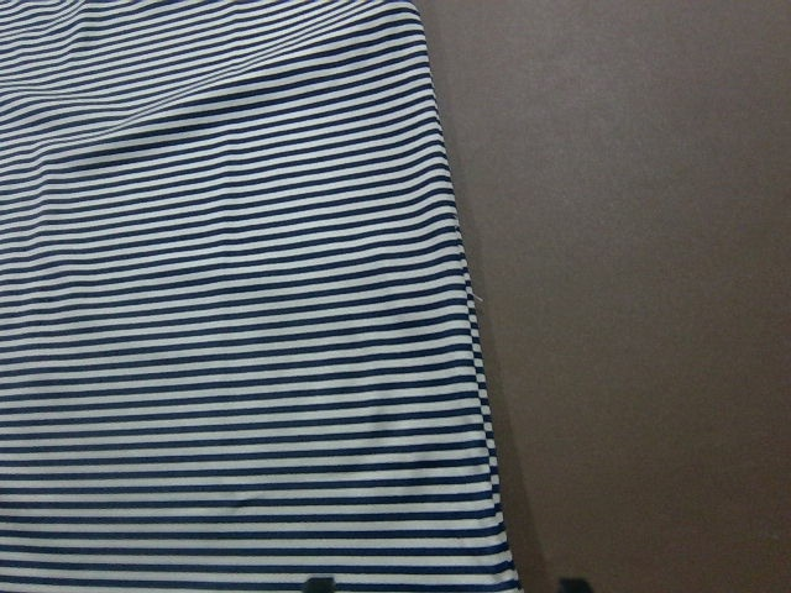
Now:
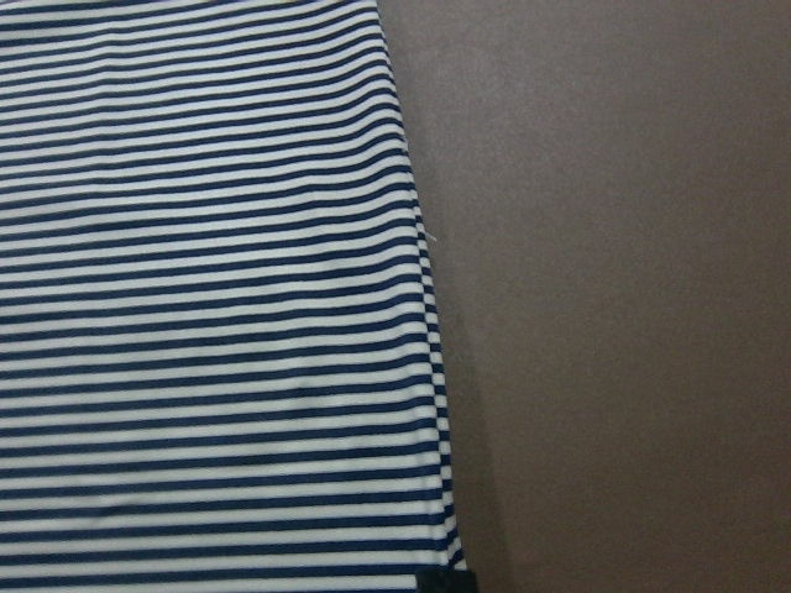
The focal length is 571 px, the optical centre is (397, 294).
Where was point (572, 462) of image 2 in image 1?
[585, 469]
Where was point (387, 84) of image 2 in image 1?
[440, 169]
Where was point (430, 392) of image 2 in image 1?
[475, 415]
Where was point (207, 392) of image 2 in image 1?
[312, 412]
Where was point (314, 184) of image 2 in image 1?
[385, 253]
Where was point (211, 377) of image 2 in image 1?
[315, 401]
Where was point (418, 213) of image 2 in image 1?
[465, 274]
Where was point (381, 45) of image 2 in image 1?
[435, 135]
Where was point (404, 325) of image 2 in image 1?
[455, 363]
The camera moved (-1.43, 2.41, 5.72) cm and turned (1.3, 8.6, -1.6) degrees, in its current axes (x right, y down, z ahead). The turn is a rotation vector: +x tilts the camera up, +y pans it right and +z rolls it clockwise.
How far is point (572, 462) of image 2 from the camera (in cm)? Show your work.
In image 1: (585, 469)
Lens distortion: small
Without the rotation = (585, 469) rotated by (-1.3, -8.6, 1.6) degrees = (490, 481)
Disparity in x = 490 - 572 = -82 px
Pixels from centre = 490 - 397 = 93 px
Depth = (focal length · move right - pixels from centre · move ahead) / disparity = (571 · (-1.43) - 93 · 5.72) / (-82) = (-816.53 - 531.96) / (-82) = -1348.49 / (-82) = 16.4 cm
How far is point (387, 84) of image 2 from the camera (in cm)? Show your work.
In image 1: (440, 169)
Lens distortion: small
Without the rotation = (440, 169) rotated by (-1.3, -8.6, 1.6) degrees = (357, 183)
Disparity in y = 183 - 84 = 99 px
Pixels from centre = 183 - 294 = -111 px
Depth = (focal length · move down - pixels from centre · move ahead) / disparity = (571 · 2.41 - (-111) · 5.72) / 99 = (1376.11 - (-634.92)) / 99 = 2011.03 / 99 = 20.3 cm
